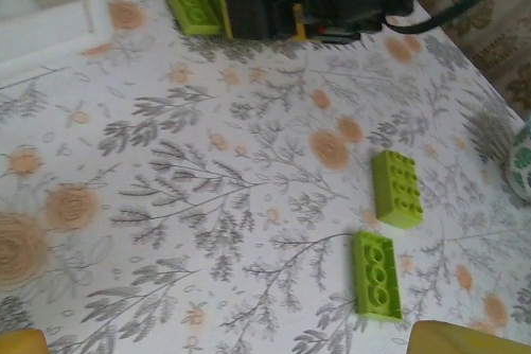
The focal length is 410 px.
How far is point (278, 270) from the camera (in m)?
0.28
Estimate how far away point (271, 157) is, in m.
0.33
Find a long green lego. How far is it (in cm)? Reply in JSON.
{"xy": [189, 3], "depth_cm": 34.5}
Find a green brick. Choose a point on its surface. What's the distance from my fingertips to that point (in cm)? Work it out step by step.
Where the fingertips would meet: at (227, 346), depth: about 9.4 cm
Green brick: at (393, 171), depth: about 34.7 cm
Ahead = object depth - fingertip depth = 34.7 - 9.4 = 25.3 cm
Right of the fingertips: about 14.5 cm
Down from the fingertips: about -5.5 cm
Total distance = sqrt(ahead^2 + right^2 + down^2) = sqrt(25.3^2 + 14.5^2 + (-5.5)^2) = 29.7 cm
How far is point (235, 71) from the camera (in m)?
0.35
